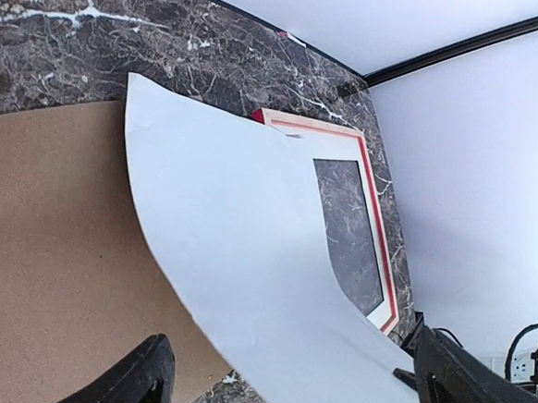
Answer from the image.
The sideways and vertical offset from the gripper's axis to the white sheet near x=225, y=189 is 7.3 cm to the left and 5.7 cm down.
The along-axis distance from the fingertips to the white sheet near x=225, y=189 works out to 25.0 cm.
